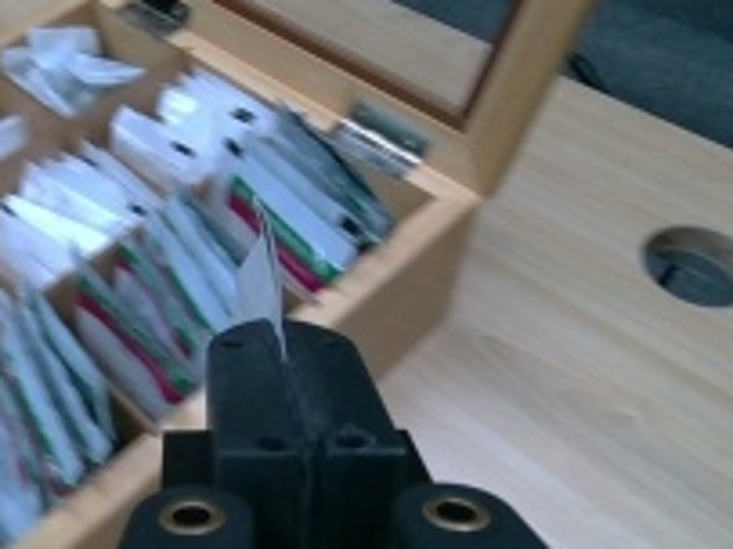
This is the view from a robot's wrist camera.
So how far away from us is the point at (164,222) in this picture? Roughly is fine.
The point at (164,222) sits 27 cm from the camera.
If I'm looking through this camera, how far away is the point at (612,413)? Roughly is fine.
The point at (612,413) appears at a camera distance of 34 cm.
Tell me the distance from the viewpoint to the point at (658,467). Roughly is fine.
Looking through the camera, the point at (658,467) is about 32 cm away.
